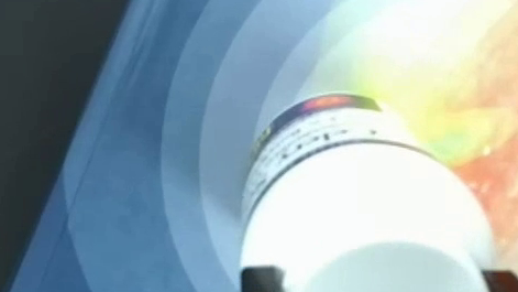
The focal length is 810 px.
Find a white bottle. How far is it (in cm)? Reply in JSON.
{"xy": [365, 196], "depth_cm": 16.1}
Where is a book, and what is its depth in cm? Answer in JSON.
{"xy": [102, 267], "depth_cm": 25.6}
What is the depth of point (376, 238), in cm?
14.9
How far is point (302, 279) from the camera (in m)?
0.152
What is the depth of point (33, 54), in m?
0.277
